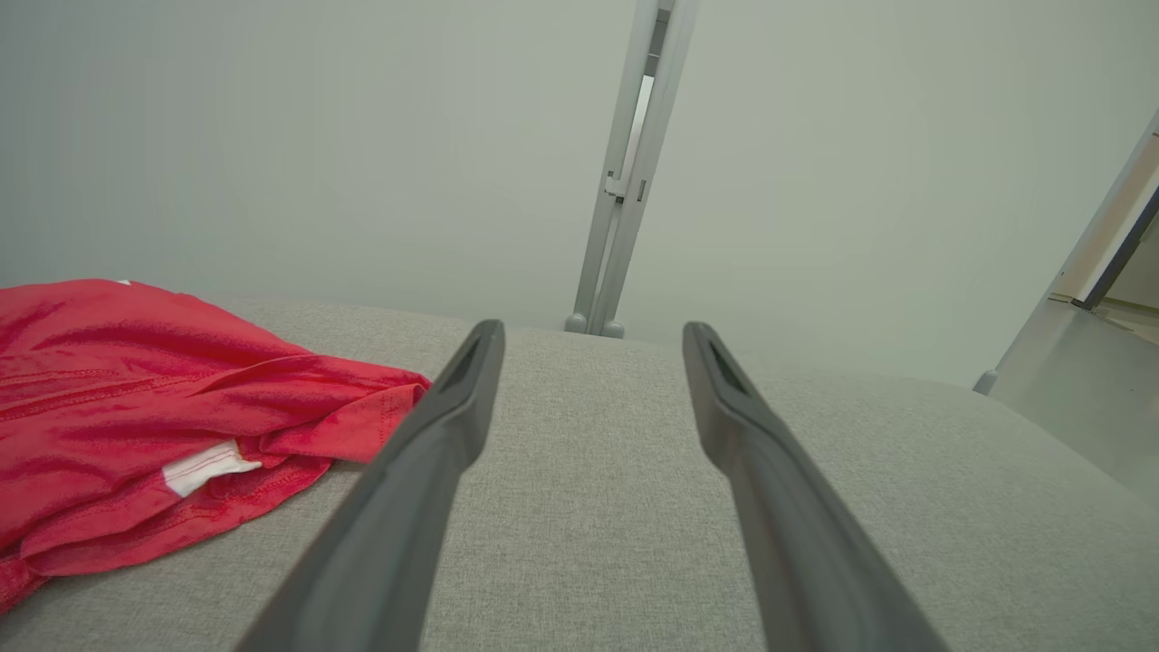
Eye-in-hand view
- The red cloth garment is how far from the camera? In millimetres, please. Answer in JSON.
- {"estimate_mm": 212}
